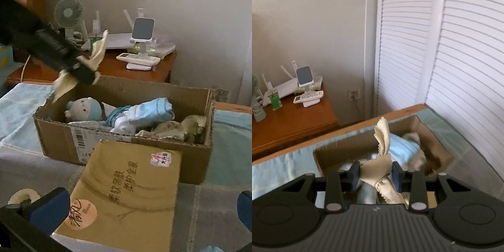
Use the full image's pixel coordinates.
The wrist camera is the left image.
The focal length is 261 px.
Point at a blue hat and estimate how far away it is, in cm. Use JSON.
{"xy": [95, 108], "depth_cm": 36.8}
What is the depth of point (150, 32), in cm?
75.2
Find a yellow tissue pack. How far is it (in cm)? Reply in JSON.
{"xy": [125, 199], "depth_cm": 21.9}
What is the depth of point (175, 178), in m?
0.247
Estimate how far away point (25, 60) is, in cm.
85.6
